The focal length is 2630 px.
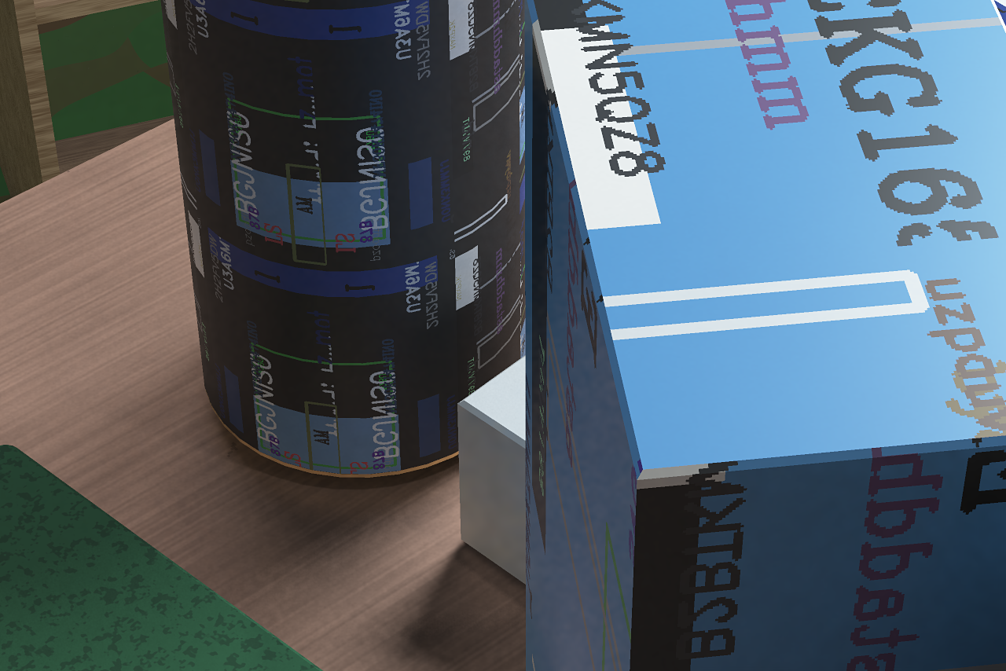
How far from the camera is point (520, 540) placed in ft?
1.608

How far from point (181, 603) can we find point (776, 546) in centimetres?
17.7

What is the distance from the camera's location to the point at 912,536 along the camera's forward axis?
1.015 ft

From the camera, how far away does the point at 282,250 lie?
47.8 cm

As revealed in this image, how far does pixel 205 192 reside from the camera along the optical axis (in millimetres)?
482

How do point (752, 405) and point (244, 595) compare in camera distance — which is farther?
point (244, 595)

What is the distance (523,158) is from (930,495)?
202mm

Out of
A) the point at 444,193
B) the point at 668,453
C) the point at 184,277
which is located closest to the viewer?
the point at 668,453

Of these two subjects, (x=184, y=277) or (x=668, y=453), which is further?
(x=184, y=277)

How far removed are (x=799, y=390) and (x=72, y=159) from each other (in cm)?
173.6

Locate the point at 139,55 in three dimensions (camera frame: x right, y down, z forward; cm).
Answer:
(-29.3, -22.6, 211.8)

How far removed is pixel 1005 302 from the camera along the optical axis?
31.8cm

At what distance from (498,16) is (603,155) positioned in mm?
125

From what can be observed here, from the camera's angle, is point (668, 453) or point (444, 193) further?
point (444, 193)

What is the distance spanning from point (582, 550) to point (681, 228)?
2.10 inches

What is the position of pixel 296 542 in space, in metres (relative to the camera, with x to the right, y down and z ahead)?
(-0.040, 0.040, 0.507)

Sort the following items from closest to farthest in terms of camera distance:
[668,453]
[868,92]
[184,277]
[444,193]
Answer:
[668,453], [868,92], [444,193], [184,277]

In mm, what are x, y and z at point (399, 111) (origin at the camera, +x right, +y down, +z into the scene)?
(-18, -39, 456)

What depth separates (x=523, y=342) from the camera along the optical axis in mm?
527

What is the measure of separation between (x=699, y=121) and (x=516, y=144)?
14.4 centimetres

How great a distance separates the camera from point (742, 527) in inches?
12.00

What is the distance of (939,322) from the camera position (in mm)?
316

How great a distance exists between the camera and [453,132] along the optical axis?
46.6 cm
